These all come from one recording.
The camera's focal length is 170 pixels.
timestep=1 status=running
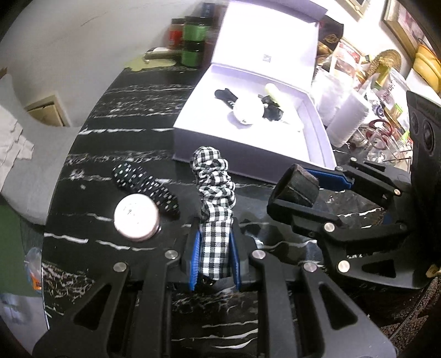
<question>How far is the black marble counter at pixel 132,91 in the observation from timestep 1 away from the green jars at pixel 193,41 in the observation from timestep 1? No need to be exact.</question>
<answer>Around 21 centimetres.</answer>
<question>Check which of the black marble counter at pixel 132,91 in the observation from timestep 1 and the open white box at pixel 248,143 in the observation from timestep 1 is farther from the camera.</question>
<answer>The black marble counter.</answer>
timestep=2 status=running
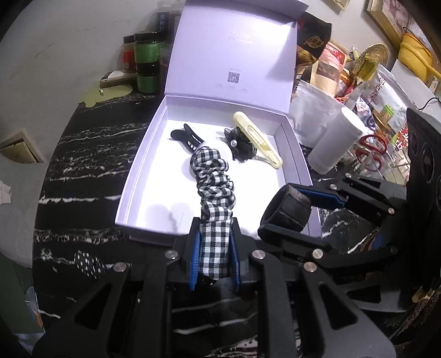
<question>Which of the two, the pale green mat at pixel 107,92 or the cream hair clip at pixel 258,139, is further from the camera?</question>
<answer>The pale green mat.</answer>
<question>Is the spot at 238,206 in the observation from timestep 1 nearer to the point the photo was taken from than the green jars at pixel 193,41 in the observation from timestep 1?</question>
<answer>Yes.</answer>
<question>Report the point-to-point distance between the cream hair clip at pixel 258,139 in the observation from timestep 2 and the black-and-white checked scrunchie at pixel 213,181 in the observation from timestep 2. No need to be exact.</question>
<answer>Around 18 centimetres.</answer>
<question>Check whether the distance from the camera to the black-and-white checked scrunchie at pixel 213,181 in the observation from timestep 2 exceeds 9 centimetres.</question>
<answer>Yes.</answer>
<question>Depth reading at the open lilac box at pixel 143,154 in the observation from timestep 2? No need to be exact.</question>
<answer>Around 20 centimetres.</answer>
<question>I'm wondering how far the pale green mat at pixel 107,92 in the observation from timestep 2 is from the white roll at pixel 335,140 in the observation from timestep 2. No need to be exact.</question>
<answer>Around 53 centimetres.</answer>
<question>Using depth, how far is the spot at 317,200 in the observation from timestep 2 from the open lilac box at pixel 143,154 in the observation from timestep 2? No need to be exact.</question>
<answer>Around 20 centimetres.</answer>
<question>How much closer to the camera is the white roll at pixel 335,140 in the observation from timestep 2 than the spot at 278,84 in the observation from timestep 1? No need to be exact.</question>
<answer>7 centimetres.</answer>
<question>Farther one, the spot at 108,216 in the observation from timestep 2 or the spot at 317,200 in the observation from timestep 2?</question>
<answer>The spot at 108,216 in the observation from timestep 2.</answer>
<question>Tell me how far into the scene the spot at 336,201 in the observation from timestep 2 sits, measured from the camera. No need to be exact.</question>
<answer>Around 12 centimetres.</answer>
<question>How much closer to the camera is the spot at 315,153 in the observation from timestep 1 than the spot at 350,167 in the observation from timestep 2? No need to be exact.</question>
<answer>8 centimetres.</answer>
